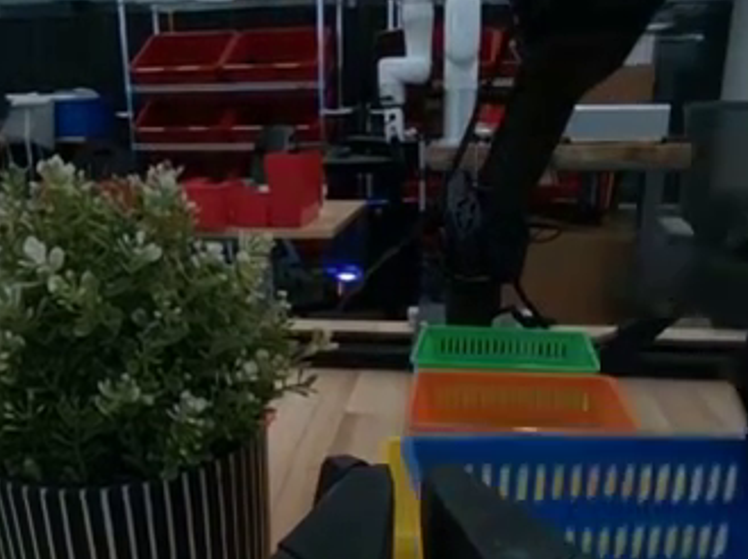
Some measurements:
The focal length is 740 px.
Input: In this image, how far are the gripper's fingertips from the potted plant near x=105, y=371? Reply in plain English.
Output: The gap from the gripper tips to the potted plant near x=105, y=371 is around 0.194 meters.
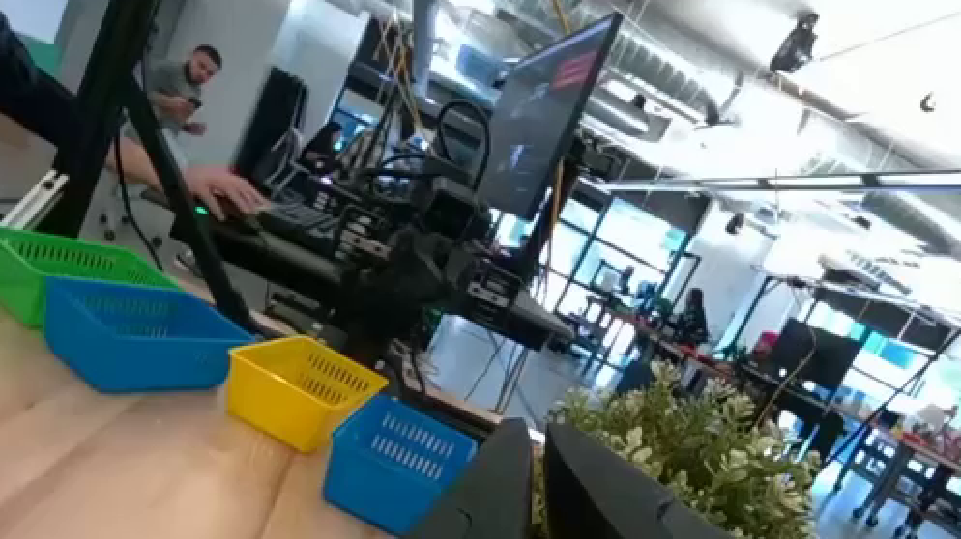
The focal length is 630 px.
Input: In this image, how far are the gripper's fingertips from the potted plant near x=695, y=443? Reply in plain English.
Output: The gap from the gripper tips to the potted plant near x=695, y=443 is around 0.228 meters.
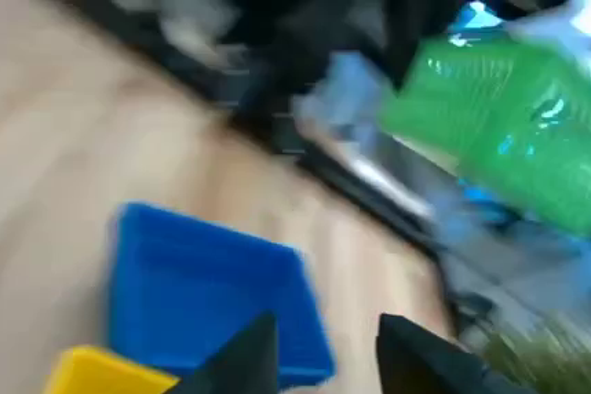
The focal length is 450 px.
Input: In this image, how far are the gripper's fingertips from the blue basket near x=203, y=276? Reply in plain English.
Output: The gap from the gripper tips to the blue basket near x=203, y=276 is around 0.278 meters.
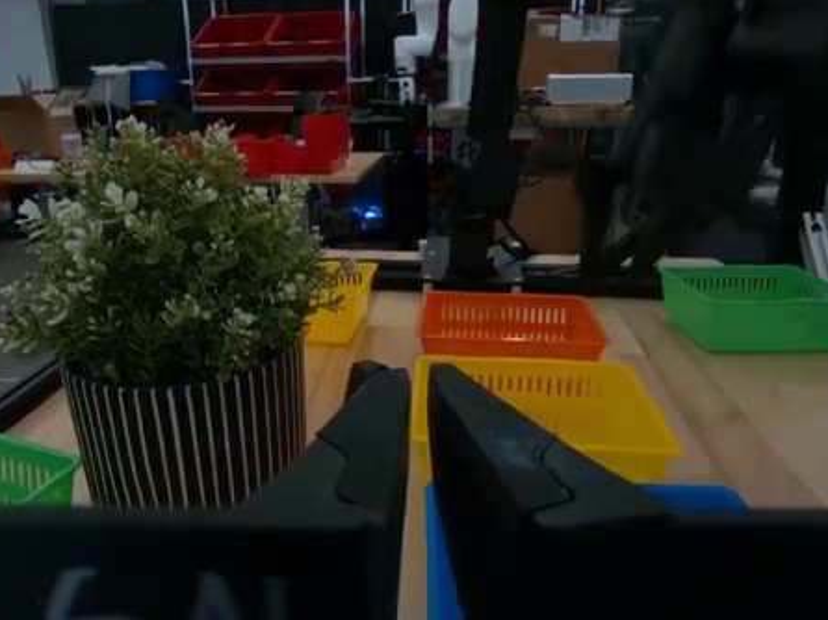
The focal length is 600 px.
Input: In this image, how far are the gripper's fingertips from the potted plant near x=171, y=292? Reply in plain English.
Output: The gap from the gripper tips to the potted plant near x=171, y=292 is around 0.194 meters.
